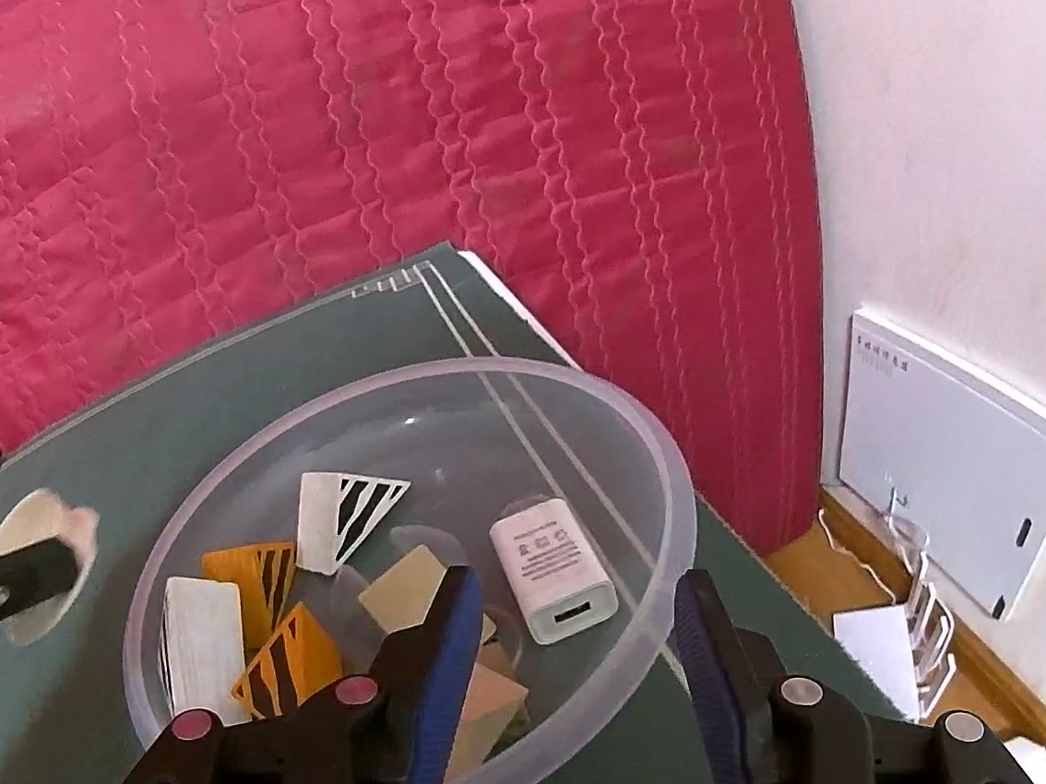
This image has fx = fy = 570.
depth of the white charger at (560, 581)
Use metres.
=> 0.173
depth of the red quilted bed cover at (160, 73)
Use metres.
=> 0.366
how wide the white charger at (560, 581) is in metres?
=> 0.029
